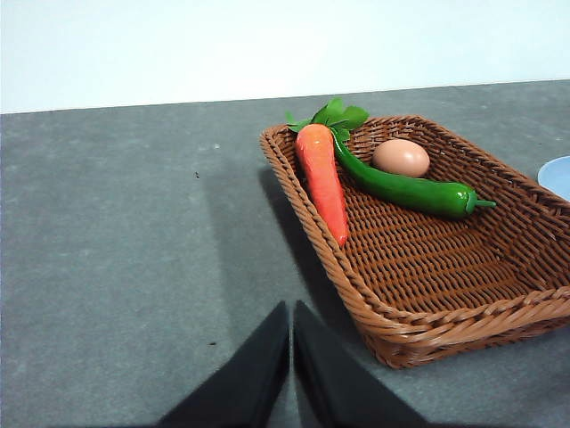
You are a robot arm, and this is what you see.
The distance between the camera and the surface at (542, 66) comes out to 33 inches.
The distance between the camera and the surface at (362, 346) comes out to 10 inches.
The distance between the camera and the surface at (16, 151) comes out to 21 inches.
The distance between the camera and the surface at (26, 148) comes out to 21 inches.
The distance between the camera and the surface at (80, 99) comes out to 26 inches.
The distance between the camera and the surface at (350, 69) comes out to 30 inches.
